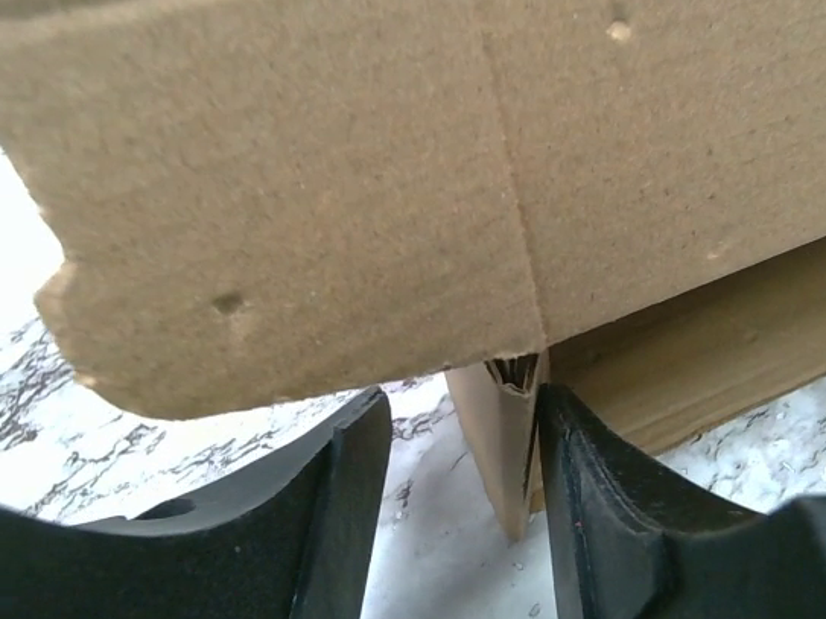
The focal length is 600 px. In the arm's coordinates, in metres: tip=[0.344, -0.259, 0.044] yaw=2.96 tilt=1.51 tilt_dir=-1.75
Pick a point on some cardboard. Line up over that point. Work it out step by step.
Cardboard: at (315, 172)
Spot straight below the gripper: (467, 419)
Gap right in the picture ≈ -0.007 m
Gap up in the picture ≈ -0.021 m (measured in the arm's xy plane; from this camera angle, the point appears above the landing spot)
Picture right, in the arm's axes = (cos(yaw), sin(yaw)) = (cos(2.96), sin(2.96)) = (-0.984, 0.181)
Picture up, in the arm's axes = (-sin(yaw), cos(yaw)) = (-0.181, -0.984)
Move = gap right · picture right + gap up · picture up = -0.007 · (-0.984, 0.181) + (-0.021) · (-0.181, -0.984) = (0.011, 0.019) m
Goal = tip + move = (0.344, -0.259) + (0.011, 0.019) = (0.355, -0.240) m
Distance to move = √(0.011² + 0.019²) = 0.022 m
Already lined up (within 0.02 m)? 0.022 ≥ 0.02, so no
